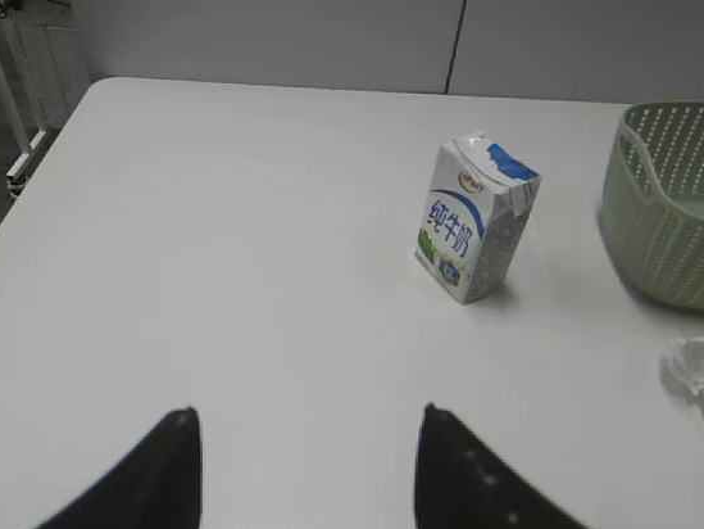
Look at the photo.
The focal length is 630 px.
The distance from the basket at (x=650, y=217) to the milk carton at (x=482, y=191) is 0.12 metres.
